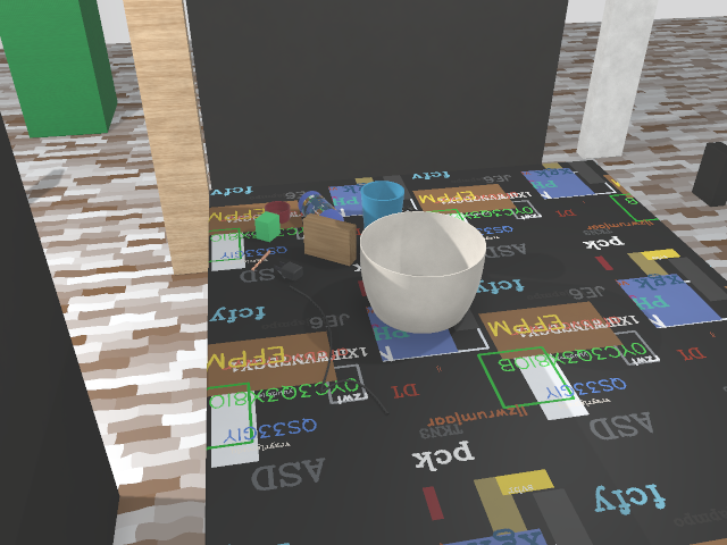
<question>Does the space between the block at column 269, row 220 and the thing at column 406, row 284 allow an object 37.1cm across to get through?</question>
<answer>no</answer>
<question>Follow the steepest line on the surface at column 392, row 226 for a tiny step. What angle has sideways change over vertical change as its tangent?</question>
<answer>2°</answer>
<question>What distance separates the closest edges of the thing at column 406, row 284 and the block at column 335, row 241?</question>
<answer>5.7cm</answer>
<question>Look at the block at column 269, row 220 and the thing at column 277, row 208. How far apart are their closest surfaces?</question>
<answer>1.9cm</answer>
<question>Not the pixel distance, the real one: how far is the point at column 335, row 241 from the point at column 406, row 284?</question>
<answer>21.7cm</answer>
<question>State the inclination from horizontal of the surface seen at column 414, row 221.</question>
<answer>89°</answer>
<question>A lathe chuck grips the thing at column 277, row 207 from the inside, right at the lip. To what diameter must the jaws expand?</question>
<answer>4.1cm</answer>
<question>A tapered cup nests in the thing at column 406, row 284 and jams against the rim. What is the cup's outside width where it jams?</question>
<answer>16.6cm</answer>
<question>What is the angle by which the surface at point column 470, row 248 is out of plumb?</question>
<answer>4°</answer>
